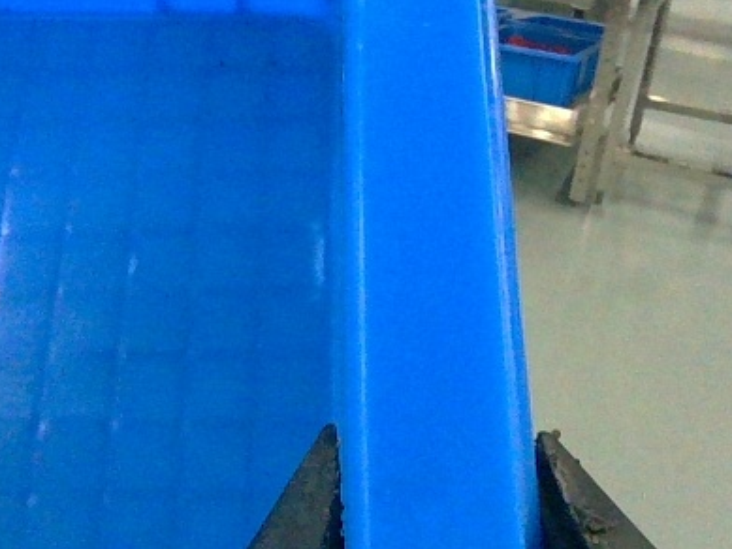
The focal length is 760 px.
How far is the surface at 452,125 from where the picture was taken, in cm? It's roughly 8.5 centimetres from the lens.
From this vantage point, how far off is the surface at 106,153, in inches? Approximately 10.2 inches.
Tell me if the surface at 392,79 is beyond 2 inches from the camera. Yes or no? yes
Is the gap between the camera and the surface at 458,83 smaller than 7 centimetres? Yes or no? no
